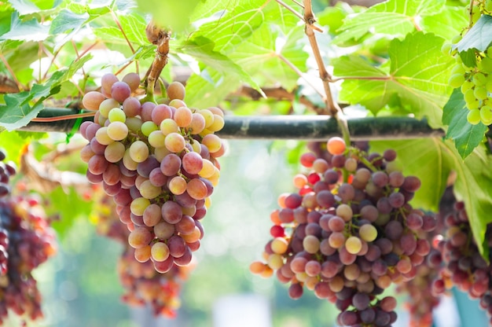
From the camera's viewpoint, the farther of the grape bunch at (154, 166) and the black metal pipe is the black metal pipe.
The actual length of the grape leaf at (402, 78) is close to 0.156 m.
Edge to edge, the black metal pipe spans 0.031 m.
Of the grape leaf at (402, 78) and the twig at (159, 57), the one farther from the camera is the grape leaf.
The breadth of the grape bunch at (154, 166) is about 0.147 m.
